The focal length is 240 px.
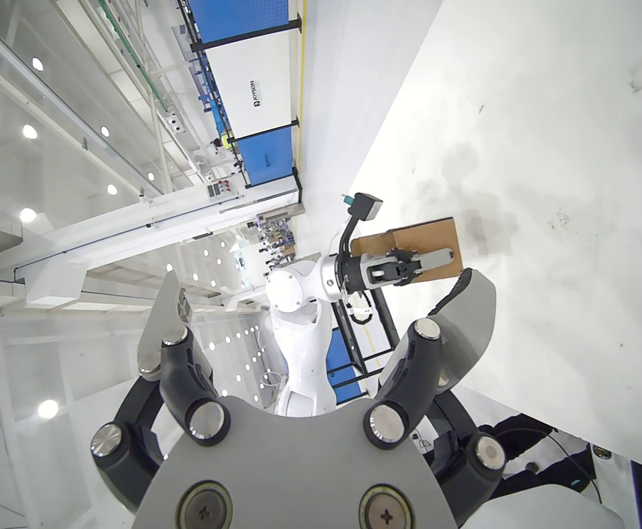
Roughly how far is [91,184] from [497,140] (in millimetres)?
5621

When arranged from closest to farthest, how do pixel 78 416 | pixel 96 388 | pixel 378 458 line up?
1. pixel 378 458
2. pixel 78 416
3. pixel 96 388

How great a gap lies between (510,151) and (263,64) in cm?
306.6

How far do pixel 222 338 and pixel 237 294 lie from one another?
3.715 feet

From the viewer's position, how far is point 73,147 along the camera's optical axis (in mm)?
3688

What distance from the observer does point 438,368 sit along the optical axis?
69 mm

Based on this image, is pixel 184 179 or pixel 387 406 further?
pixel 184 179

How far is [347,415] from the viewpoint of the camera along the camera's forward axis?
0.060 m

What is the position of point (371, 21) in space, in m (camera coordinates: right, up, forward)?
(0.393, 1.467, 1.410)

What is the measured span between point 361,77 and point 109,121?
4748 mm

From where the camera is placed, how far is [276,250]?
592.4 cm

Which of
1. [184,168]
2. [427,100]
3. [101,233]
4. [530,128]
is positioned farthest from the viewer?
[184,168]

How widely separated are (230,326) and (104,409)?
2714 mm

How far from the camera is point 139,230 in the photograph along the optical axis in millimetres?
4044

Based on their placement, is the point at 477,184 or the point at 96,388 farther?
the point at 96,388

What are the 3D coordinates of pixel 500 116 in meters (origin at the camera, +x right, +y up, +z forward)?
(0.235, 0.171, 0.275)

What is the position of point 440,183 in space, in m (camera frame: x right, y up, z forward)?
(0.236, 0.130, 0.425)

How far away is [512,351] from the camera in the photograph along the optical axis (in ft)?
1.202

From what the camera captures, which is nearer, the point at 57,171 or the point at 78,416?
the point at 78,416

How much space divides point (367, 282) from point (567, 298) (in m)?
0.239

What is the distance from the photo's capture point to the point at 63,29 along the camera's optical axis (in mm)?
3139

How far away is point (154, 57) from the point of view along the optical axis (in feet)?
13.920

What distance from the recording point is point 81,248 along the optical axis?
12.305ft
